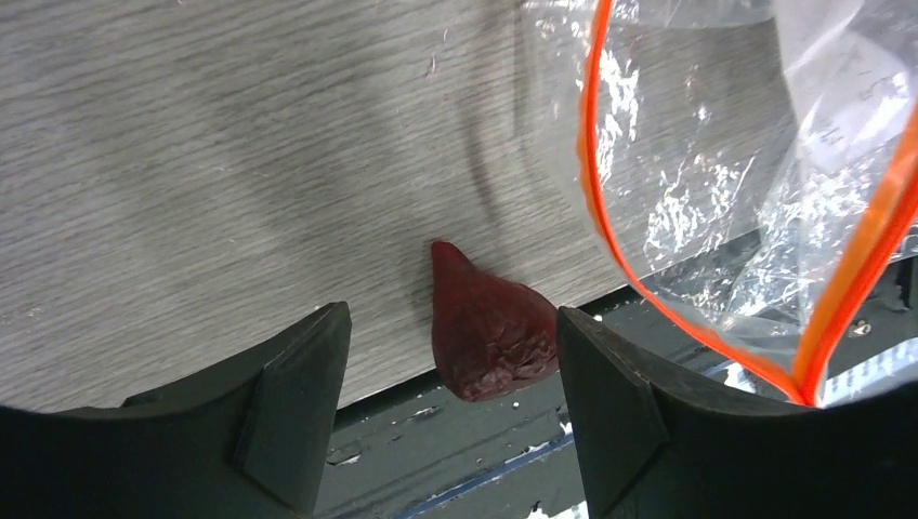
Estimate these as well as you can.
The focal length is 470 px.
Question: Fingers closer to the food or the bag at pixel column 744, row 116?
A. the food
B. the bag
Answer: A.

